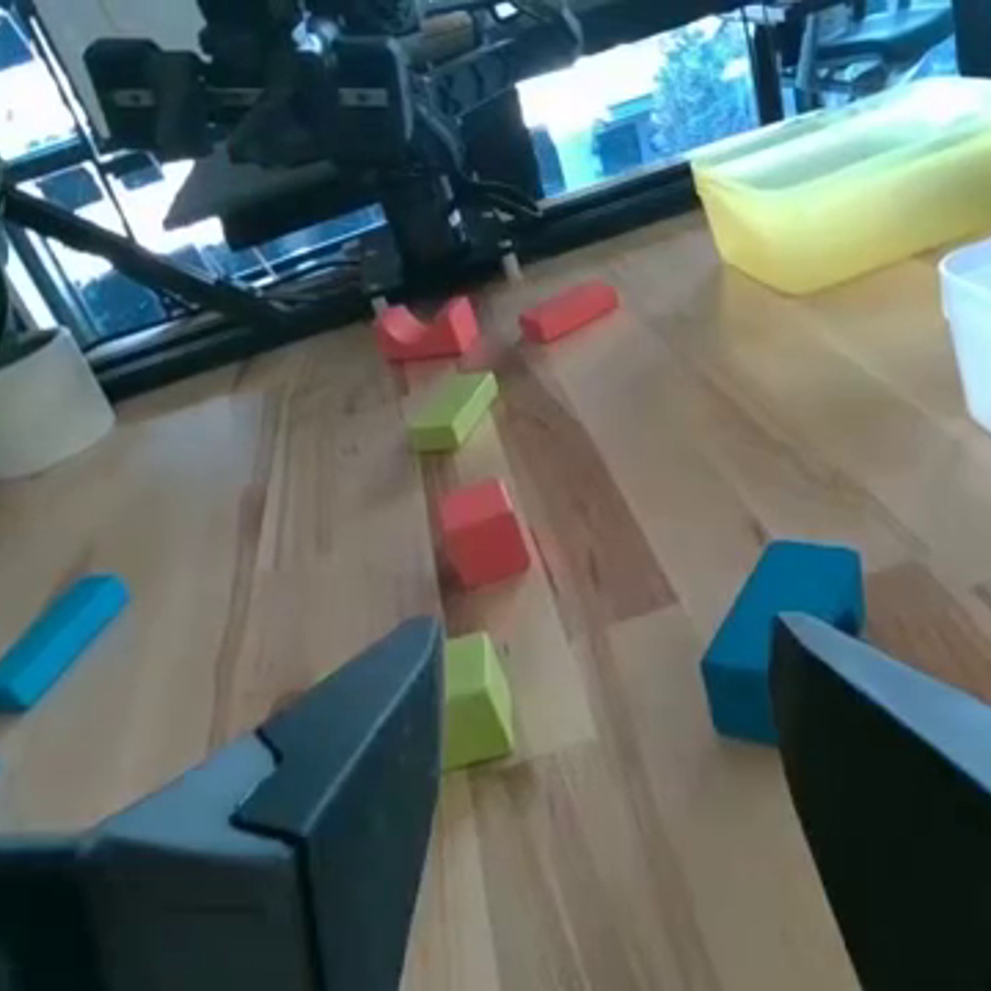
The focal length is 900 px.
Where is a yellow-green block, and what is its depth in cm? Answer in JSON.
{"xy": [480, 711], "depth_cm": 28.2}
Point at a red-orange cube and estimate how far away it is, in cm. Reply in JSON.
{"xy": [480, 524], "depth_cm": 36.2}
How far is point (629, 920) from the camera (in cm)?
23.3
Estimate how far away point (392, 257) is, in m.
0.709
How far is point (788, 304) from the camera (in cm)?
52.6
